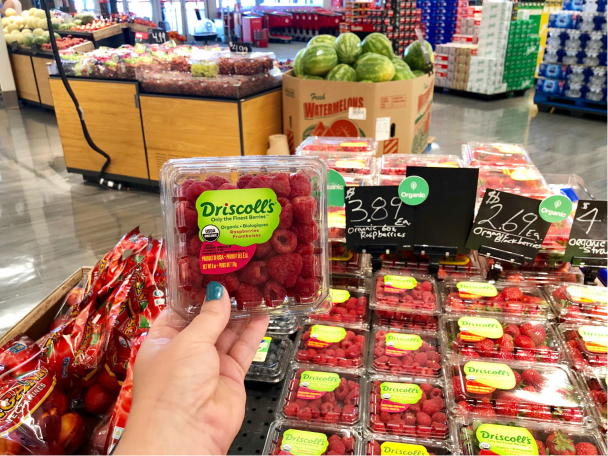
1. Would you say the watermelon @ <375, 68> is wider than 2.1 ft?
no
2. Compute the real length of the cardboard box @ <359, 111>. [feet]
about 3.7 ft
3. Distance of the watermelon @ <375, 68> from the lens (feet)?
about 15.8 ft
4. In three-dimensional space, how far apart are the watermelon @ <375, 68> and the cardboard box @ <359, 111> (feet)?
about 1.1 ft
